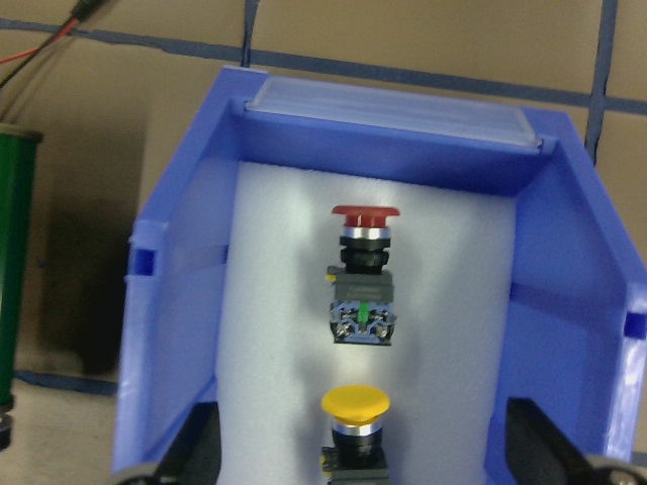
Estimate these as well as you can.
distance from camera to the spot at pixel 533,441 - 13 cm
measured depth of the spot at pixel 269,223 - 29 cm
the spot at pixel 78,420 distance to camera - 33 cm
3D distance between the spot at pixel 169,238 and the spot at pixel 269,223 - 11 cm
the spot at pixel 169,238 observed depth - 19 cm
the spot at pixel 365,402 camera range - 27 cm
depth of the spot at pixel 577,148 - 25 cm
range to the spot at pixel 413,159 - 27 cm
